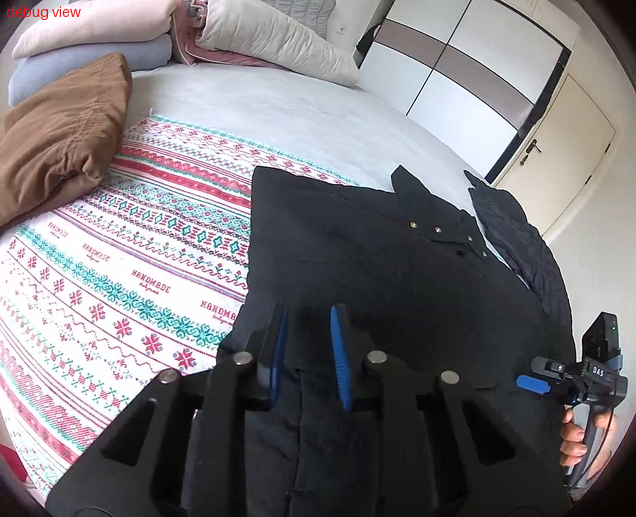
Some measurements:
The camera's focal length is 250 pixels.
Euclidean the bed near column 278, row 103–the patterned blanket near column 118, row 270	59.1 cm.
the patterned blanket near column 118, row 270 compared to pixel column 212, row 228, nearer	The patterned blanket near column 118, row 270.
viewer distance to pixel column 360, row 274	22.1 cm.
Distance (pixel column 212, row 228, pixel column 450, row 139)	221.0 cm.
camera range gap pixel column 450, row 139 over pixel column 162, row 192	146.6 cm.
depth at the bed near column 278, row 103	57.3 cm.
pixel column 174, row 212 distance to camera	23.3 cm.
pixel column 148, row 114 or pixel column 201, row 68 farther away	Pixel column 201, row 68.
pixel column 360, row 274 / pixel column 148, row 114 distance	48.2 cm.
